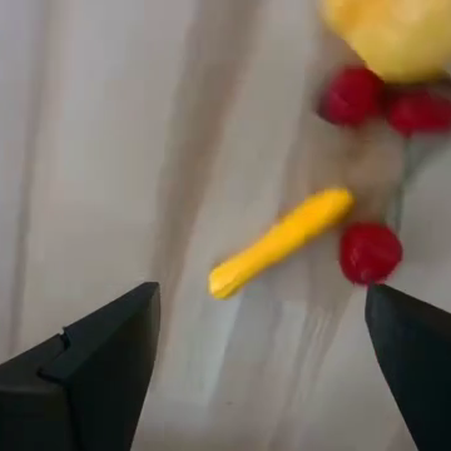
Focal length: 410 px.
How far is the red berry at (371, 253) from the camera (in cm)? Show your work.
True size: about 2.1 cm
Opposite edges: (340, 253), (402, 253)
Size in the image = 402 - 340 = 62 px
Depth = focal length * true size / size in the image = 410 * 2.1 / 62 = 13.9 cm
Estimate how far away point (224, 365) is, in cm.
18.8
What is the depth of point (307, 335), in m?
0.177
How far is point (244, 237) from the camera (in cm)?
16.5
